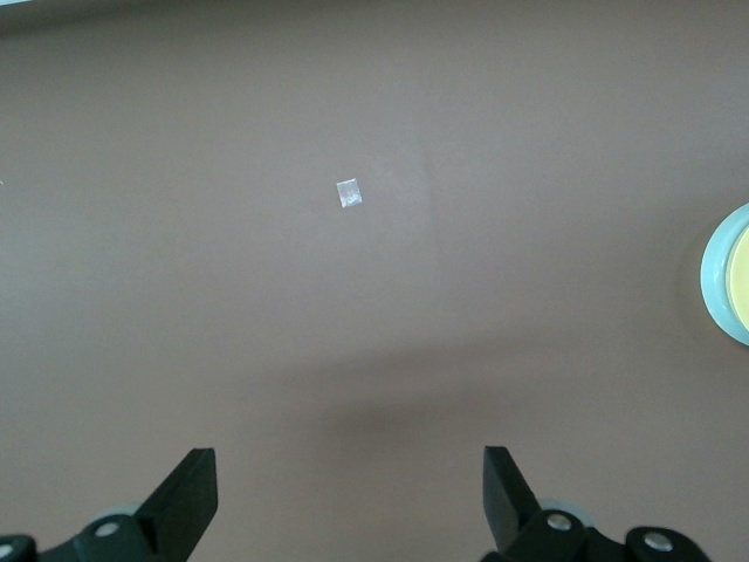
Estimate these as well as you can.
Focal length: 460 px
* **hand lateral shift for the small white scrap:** 2.4cm left
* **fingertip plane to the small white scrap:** 38.5cm
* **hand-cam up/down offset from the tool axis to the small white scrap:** 13.8cm up
